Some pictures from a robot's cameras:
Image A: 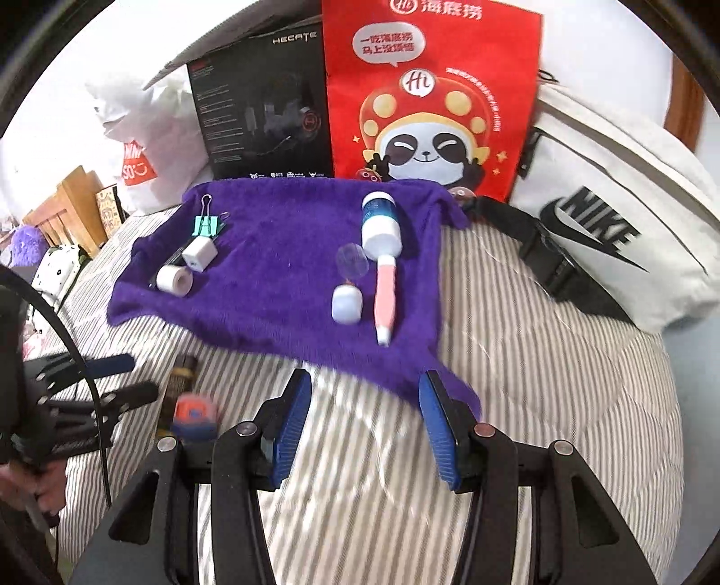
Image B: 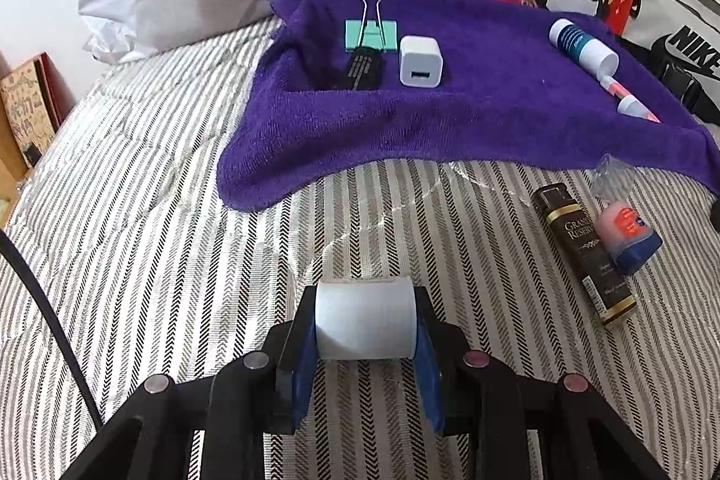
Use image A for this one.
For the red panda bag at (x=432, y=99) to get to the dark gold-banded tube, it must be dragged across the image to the left.
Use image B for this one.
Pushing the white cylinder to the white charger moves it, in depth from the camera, farther
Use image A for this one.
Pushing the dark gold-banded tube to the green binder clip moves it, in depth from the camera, farther
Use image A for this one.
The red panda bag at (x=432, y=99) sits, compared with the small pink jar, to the right in the photo.
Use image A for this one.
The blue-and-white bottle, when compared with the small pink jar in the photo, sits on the right.
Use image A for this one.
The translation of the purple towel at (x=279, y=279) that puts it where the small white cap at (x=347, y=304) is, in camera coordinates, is 6.7cm right, 2.4cm down and 4.4cm back.
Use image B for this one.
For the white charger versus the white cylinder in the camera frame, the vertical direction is up.
